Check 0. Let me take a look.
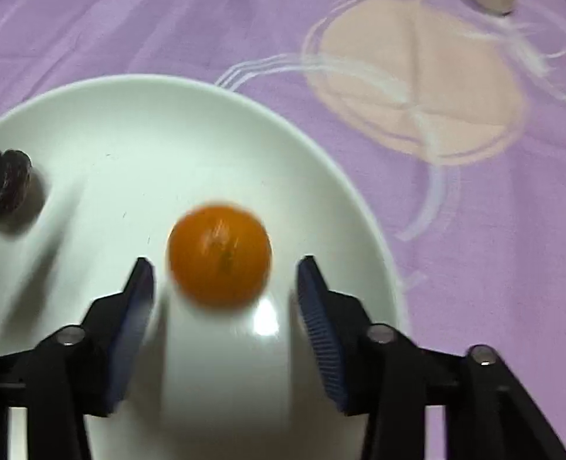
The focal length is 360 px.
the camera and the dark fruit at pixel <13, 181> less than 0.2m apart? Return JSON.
{"value": true}
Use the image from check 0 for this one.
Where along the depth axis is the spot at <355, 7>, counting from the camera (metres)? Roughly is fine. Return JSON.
{"value_m": 0.23}
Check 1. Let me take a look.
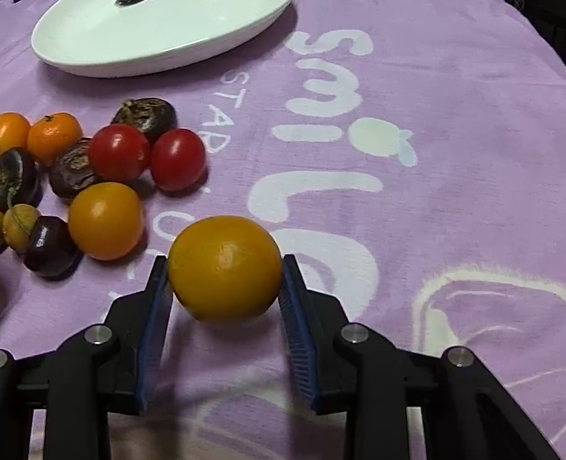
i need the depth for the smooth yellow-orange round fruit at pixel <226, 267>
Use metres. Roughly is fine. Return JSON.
{"value_m": 0.10}
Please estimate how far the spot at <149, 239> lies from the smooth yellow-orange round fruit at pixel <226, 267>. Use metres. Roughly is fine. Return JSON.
{"value_m": 0.08}
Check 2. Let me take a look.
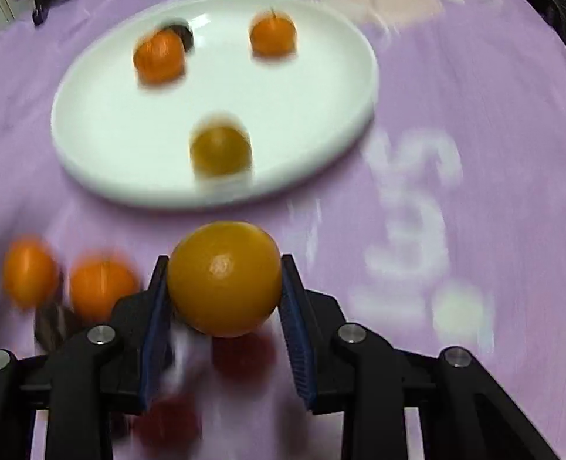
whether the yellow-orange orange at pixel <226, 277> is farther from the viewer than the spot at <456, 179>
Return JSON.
{"value": false}
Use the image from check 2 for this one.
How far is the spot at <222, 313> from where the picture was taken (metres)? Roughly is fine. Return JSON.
{"value_m": 0.10}
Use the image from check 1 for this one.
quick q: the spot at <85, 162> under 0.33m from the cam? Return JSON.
{"value": true}
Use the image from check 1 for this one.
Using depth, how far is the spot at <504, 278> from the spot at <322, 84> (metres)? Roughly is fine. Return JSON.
{"value_m": 0.16}
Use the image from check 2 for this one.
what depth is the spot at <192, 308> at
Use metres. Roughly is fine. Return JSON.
{"value_m": 0.10}
